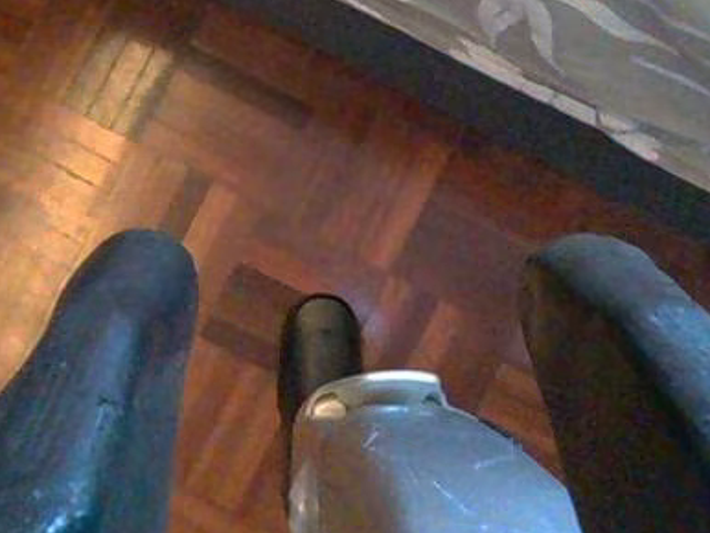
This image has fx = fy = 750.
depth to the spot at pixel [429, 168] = 665 mm
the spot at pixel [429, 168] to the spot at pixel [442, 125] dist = 40 mm
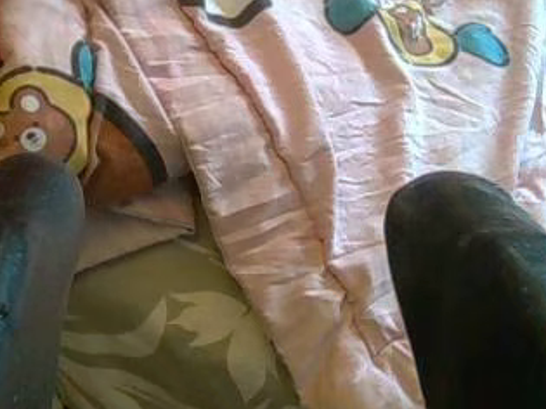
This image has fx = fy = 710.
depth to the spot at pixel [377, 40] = 511 mm
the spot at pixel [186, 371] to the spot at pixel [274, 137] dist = 150 mm
